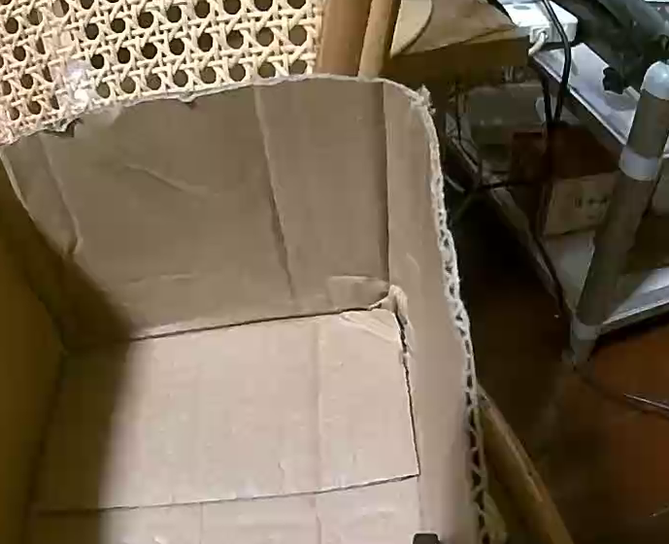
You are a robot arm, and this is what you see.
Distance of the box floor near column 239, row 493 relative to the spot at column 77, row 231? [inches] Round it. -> 5 in
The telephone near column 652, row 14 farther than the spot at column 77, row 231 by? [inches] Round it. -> 11 in
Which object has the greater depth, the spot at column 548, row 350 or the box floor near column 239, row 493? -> the spot at column 548, row 350
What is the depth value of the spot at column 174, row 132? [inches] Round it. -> 7 in
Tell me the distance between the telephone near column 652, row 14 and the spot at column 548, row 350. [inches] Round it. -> 17 in
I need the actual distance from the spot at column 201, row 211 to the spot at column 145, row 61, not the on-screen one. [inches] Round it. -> 3 in
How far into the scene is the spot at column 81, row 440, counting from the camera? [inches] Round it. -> 9 in
